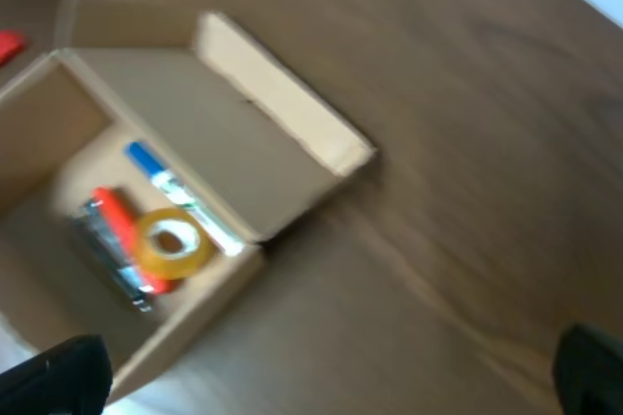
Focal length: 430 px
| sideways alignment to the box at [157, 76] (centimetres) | left 12.6 |
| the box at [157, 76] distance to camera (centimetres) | 33.3 |
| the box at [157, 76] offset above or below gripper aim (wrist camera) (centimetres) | up 2.7 |
